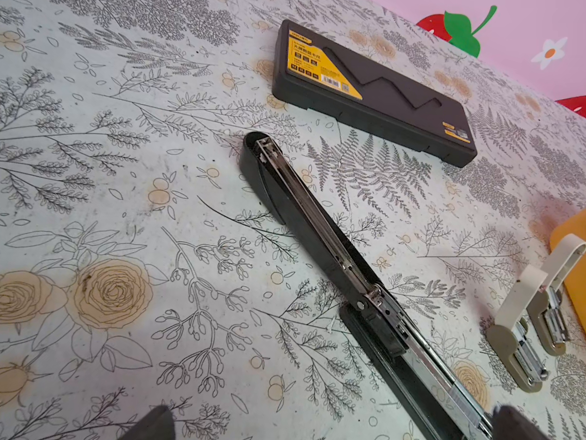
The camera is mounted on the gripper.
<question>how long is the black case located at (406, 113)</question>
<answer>24.8 cm</answer>
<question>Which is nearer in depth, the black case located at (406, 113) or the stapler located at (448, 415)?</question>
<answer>The stapler</answer>
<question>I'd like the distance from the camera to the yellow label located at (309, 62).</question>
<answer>32.0 cm</answer>
